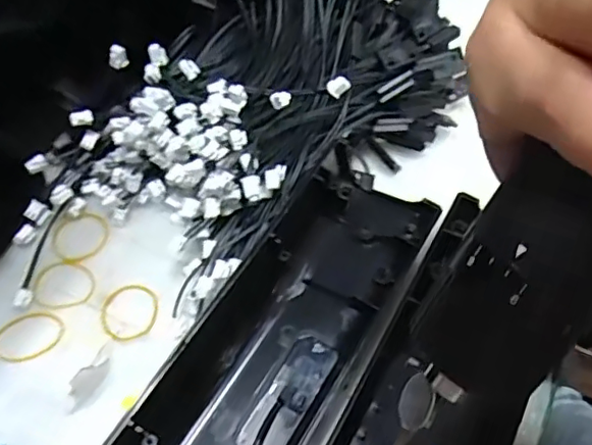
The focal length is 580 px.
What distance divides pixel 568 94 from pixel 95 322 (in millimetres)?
261

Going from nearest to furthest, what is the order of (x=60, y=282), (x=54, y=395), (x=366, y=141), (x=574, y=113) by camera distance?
(x=574, y=113) < (x=54, y=395) < (x=60, y=282) < (x=366, y=141)

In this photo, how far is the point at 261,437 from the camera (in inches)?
10.48

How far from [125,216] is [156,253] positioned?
0.095ft

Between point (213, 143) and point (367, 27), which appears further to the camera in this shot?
point (367, 27)

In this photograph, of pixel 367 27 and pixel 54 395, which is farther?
pixel 367 27

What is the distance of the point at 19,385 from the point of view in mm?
286

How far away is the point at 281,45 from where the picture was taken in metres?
0.343

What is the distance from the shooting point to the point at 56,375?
0.944ft

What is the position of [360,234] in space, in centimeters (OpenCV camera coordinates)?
(3.5, 0.6, 31.6)

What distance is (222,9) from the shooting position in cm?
38.0

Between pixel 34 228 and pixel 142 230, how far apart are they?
5.6 cm

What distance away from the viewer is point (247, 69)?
1.144ft

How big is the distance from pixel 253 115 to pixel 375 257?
10.1 cm

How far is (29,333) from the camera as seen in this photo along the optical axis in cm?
29.7

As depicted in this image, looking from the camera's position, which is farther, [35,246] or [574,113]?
[35,246]

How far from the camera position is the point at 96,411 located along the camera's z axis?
0.278 metres

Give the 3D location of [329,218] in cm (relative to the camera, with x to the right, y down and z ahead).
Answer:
(1.9, -0.2, 32.5)

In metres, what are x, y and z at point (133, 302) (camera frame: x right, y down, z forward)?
(-0.084, 0.042, 0.310)

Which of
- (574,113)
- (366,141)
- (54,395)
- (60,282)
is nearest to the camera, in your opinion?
(574,113)

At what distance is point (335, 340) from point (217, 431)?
0.070m

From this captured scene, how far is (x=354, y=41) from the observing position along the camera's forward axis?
33.9cm

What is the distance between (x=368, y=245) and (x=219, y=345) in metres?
0.094
